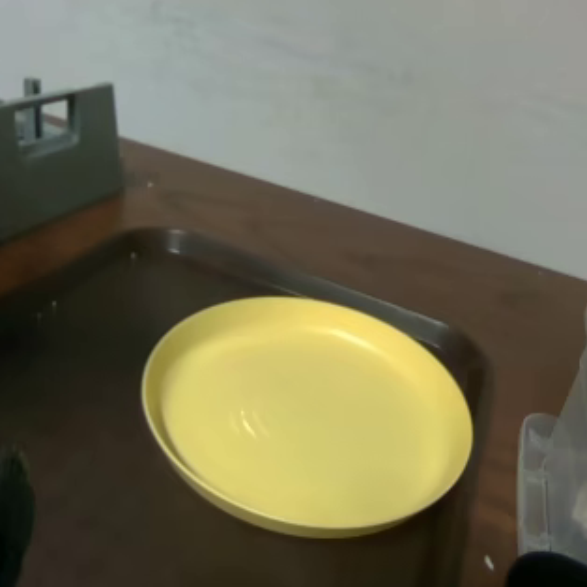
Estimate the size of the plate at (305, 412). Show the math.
Actual size ~ 18.1 cm
Edge pixels: (142, 377), (468, 458)
Apparent size = sqrt((468 - 142)**2 + (458 - 377)**2) = 336 px
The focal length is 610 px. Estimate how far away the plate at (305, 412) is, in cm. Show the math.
Distance = focal length * actual size / apparent size = 610 * 18.1 / 336 = 32.9 cm
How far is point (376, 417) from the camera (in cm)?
35.7
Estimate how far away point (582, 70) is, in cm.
51.7
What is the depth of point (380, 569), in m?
0.275
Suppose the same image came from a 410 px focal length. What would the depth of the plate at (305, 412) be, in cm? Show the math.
Distance = focal length * actual size / apparent size = 410 * 18.1 / 336 = 22.1 cm
